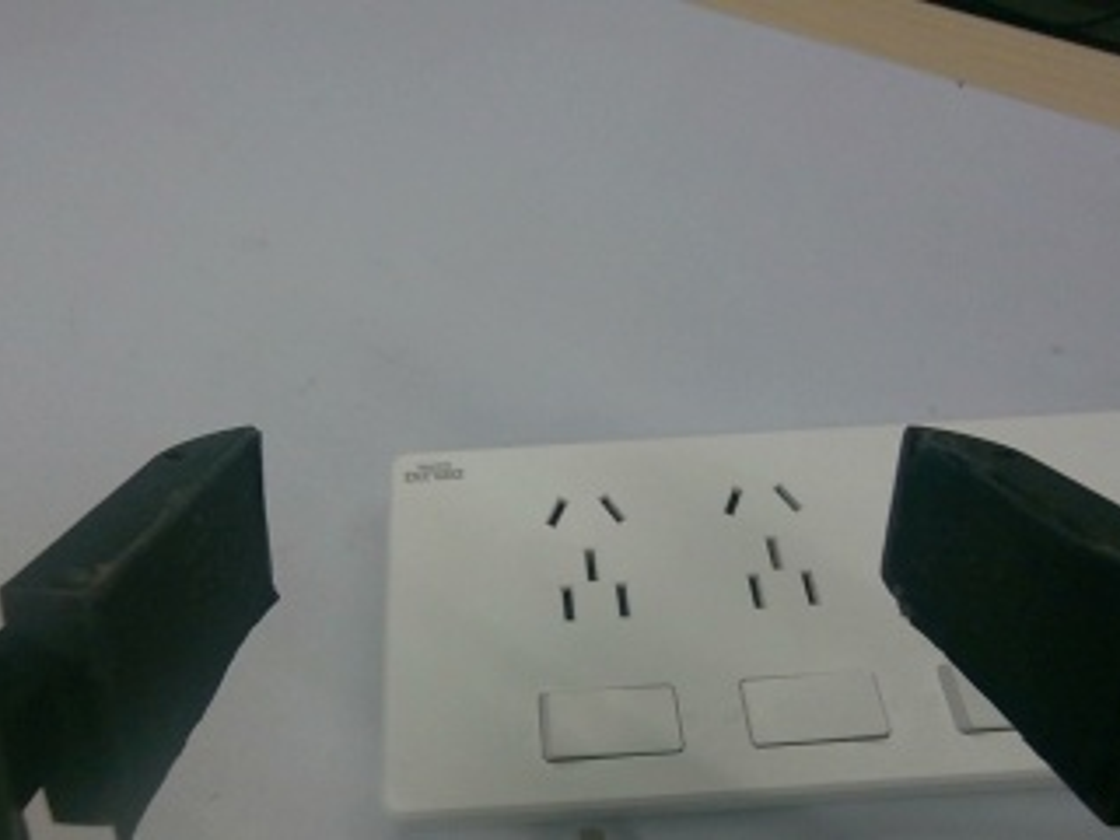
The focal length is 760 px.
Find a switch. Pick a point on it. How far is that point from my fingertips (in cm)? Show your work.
Where the fingertips would meet: at (566, 463), depth ≈ 11.2 cm
Switch: at (610, 722), depth ≈ 16.2 cm
Ahead = object depth − fingertip depth = 16.2 − 11.2 = 5.0 cm
Right of the fingertips ≈ 1.3 cm
Down from the fingertips ≈ 5.8 cm
Straight-line distance = √(ahead² + right² + down²) = √(5.0² + 1.3² + 5.8²) = 7.8 cm
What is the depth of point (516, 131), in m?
0.308
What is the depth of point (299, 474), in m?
0.225
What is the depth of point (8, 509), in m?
0.221
